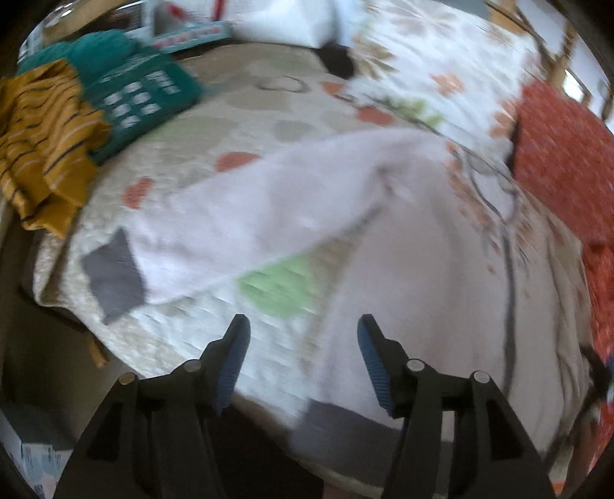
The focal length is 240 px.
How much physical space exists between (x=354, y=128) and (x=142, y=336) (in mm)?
393

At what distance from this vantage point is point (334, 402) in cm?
14.0

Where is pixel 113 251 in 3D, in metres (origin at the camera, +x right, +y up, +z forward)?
(-0.164, 0.005, 0.155)

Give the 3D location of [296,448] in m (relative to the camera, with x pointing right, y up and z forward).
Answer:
(-0.005, -0.142, 0.133)

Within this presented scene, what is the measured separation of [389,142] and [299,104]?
0.555 feet

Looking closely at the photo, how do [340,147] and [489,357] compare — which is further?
[340,147]

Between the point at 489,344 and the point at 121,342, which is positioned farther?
the point at 489,344

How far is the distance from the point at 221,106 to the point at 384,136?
25.0 cm

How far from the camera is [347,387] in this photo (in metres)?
0.144

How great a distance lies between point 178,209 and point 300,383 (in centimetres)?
17.6

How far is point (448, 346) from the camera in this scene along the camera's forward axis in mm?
167

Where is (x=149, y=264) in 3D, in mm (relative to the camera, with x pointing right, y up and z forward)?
(-122, -6, 158)

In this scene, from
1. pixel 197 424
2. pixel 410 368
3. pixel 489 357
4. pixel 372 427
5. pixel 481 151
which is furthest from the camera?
pixel 481 151

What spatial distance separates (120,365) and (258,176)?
0.216 meters

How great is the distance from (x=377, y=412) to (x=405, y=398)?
104 millimetres

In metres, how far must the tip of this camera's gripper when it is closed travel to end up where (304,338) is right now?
0.037

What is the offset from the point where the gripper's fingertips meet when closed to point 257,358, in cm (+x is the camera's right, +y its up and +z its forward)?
(-3.3, -3.7, 2.2)

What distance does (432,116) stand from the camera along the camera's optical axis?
0.379 meters

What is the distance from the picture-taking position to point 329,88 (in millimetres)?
411

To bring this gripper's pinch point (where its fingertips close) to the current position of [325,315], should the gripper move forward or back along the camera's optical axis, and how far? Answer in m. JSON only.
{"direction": "forward", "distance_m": 0.037}

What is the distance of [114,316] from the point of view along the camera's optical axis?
0.463ft

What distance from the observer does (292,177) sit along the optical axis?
0.768 ft

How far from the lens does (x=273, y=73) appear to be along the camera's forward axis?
0.411 metres

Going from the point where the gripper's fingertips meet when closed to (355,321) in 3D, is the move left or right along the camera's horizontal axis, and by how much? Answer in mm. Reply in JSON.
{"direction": "right", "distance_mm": 38}

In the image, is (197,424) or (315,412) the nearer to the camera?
(197,424)

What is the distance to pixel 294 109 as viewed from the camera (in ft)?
1.082

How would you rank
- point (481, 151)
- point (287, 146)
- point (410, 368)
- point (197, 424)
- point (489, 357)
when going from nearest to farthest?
point (197, 424)
point (410, 368)
point (489, 357)
point (287, 146)
point (481, 151)
